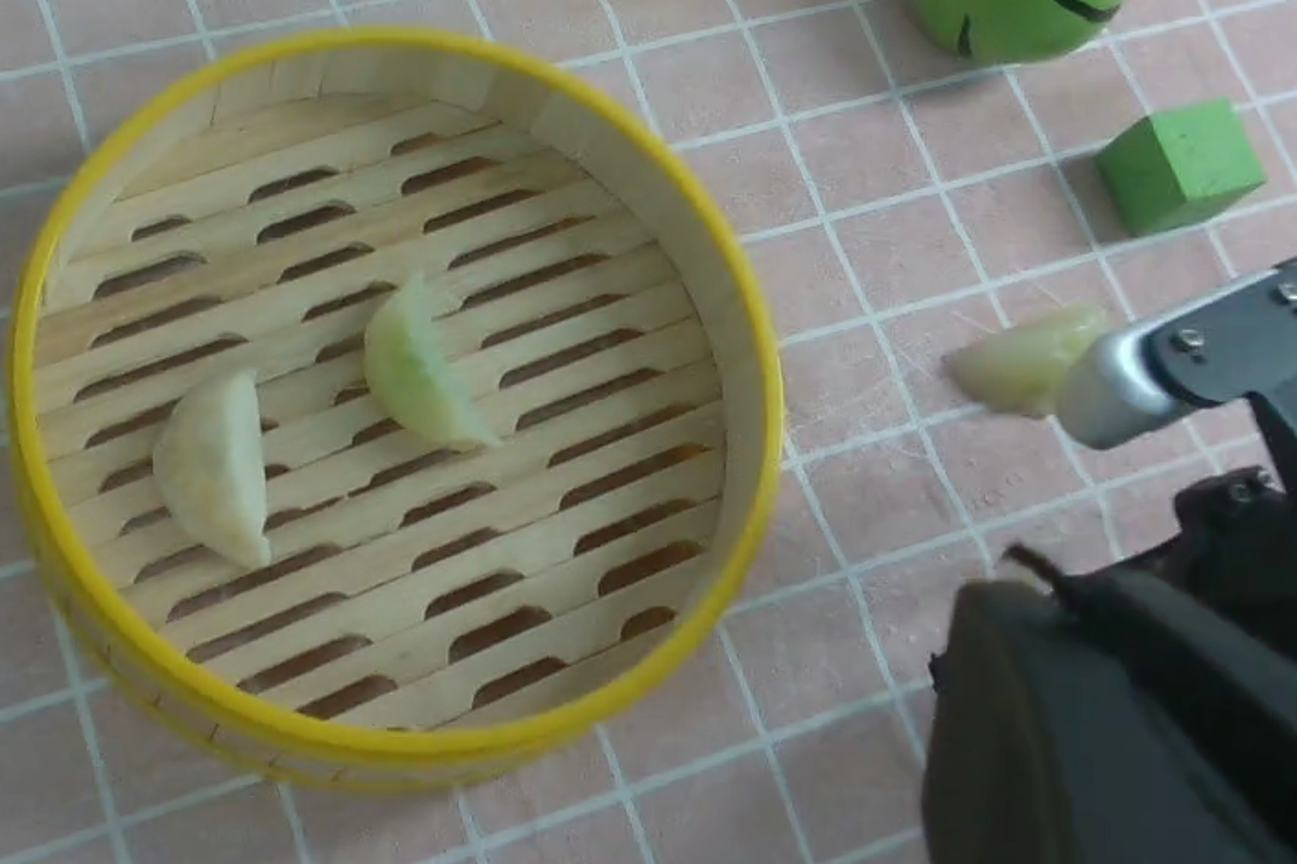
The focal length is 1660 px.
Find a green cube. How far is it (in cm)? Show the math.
Position in the image: (1181, 164)
Edges: (1154, 112), (1203, 219)
Size in pixels = sqrt((1203 - 1154)^2 + (219 - 112)^2) = 118 px
Actual size ≈ 4.3 cm
Depth = focal length * actual size / size in pixels = 1660 * 4.3 / 118 = 60.5 cm
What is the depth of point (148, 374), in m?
0.496
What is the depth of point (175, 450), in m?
0.474
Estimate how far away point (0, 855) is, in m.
0.462
